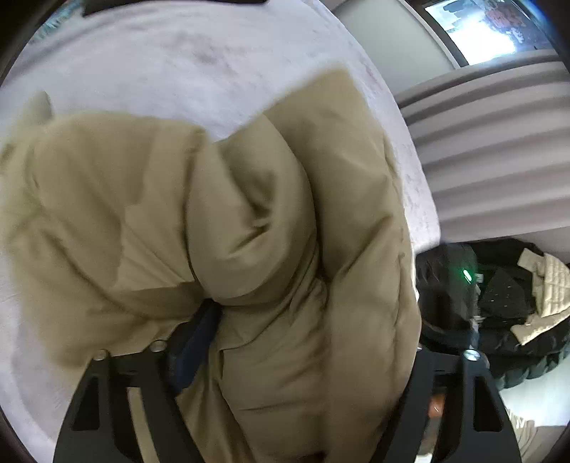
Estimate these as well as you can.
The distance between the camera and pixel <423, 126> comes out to 848 mm.
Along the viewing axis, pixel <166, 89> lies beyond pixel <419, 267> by 80 mm.
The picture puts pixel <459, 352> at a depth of 111 mm.
